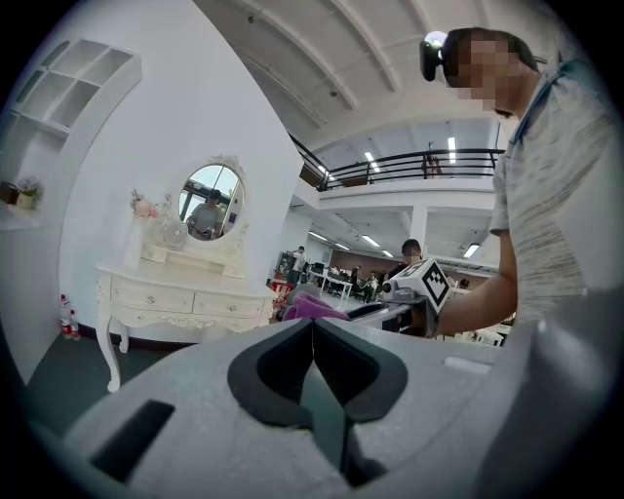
Q: What is the Euclidean distance between the surface at x=409, y=129 and the surface at x=355, y=287? Round it. Reply in plain English.
A: It's about 19 ft.
Q: What's the range from the camera to the surface at x=394, y=156? Round it. Reply in plain English.
A: It's 9 ft away.
Q: What's the distance to the surface at x=409, y=129 from the camera position? Round it. Reply in plain English.
A: Estimated at 11 ft.
Q: Estimate depth: the surface at x=269, y=213. Round it. Reply in plain English.
A: Maybe 4 ft.
Q: How far is the surface at x=235, y=239 from me, looking through this camera? Round it. Reply in plain English.
A: Its depth is about 3 ft.
